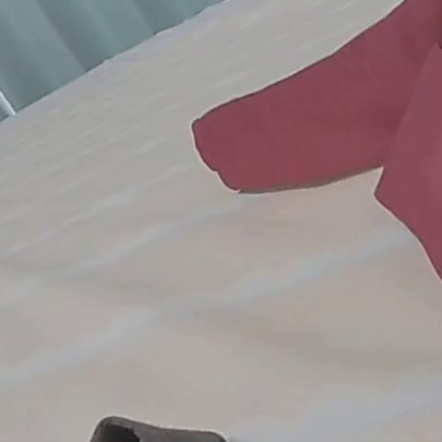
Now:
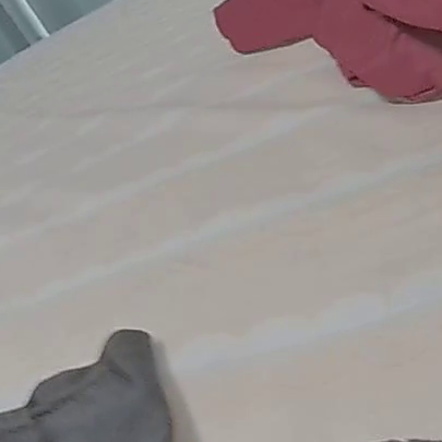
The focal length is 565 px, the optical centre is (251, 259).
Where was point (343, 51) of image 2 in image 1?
out of view
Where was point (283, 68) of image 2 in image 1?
[316, 240]
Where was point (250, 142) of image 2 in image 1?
out of view
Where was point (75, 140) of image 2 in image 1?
out of view
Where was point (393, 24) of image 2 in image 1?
out of view
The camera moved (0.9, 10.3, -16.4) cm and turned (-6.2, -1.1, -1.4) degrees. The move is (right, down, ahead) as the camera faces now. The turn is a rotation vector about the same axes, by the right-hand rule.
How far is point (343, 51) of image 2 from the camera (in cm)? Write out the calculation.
In image 1: out of view, so can't triangulate
Depth by eye ≈ 31.1 cm
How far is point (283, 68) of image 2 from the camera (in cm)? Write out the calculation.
In image 1: (316, 240)
Lens distortion: too large to triangulate
Depth by eye ≈ 38.7 cm
